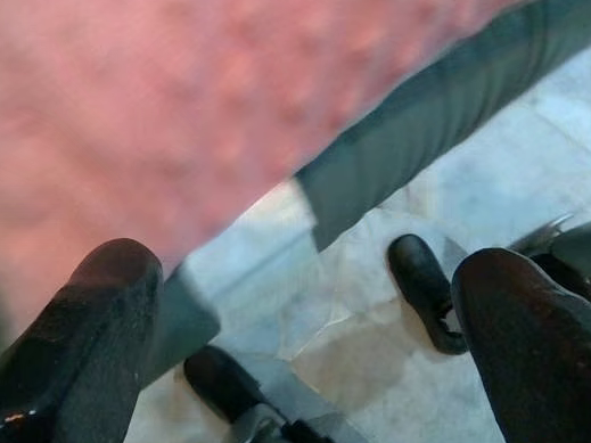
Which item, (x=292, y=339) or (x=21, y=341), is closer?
(x=21, y=341)

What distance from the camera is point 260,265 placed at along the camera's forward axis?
215mm

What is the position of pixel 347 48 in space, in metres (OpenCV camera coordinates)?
(0.017, -0.057, 0.156)

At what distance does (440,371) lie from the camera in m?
0.695

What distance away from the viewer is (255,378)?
64.2 cm

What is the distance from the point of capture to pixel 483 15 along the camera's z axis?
0.618 ft

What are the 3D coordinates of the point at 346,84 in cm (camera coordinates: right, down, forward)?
(1.8, -4.8, 16.4)

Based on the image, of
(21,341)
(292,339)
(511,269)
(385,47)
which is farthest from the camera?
(292,339)

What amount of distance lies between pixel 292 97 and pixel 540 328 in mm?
107

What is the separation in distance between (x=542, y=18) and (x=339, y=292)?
1.529 feet

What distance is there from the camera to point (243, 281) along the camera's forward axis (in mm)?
216

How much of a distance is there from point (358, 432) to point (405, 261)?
256 mm

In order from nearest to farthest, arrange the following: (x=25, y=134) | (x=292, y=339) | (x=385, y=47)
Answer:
(x=25, y=134)
(x=385, y=47)
(x=292, y=339)

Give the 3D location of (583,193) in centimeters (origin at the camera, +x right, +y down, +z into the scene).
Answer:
(48.1, -4.7, 78.9)

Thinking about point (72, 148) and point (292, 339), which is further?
point (292, 339)

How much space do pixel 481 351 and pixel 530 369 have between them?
0.017m

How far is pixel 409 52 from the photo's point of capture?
173 mm

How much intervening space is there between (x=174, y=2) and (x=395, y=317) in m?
0.631

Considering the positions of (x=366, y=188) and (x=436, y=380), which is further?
(x=436, y=380)

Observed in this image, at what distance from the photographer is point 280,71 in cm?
14.9

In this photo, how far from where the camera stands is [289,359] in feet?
2.150

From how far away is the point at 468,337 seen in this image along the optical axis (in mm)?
98

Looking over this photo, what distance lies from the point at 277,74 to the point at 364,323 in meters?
0.582
